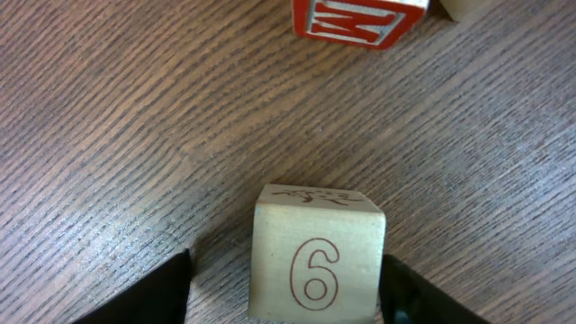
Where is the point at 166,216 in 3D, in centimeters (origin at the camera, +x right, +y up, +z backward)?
(-4.0, -1.9, -9.9)

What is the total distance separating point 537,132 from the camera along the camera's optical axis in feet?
0.303

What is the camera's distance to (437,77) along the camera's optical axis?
9.2 centimetres

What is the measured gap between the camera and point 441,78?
9.2cm

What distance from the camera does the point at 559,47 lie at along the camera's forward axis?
9.0 cm

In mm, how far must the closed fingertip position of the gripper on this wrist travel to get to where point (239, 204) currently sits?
25

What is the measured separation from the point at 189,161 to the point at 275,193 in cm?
3.5

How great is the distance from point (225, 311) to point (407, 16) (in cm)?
10.4

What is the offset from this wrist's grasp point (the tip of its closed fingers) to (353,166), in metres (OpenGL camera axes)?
(0.022, 0.033, 0.000)

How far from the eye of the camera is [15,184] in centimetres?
10.0

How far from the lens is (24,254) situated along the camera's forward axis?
0.101m

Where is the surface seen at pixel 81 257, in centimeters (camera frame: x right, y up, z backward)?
(-7.1, -3.4, -10.1)

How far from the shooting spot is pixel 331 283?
6.8 centimetres

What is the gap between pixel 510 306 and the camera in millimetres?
97

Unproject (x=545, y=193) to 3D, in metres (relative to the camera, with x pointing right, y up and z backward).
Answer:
(0.085, -0.010, -0.094)

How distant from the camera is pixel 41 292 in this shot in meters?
0.102

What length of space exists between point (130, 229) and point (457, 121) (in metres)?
0.114

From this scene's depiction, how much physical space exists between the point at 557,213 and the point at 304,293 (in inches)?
3.51

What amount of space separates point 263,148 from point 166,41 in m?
0.047

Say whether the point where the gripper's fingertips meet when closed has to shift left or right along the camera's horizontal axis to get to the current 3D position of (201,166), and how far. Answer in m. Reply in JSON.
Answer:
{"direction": "left", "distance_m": 0.028}

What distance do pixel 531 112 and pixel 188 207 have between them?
11.5 cm
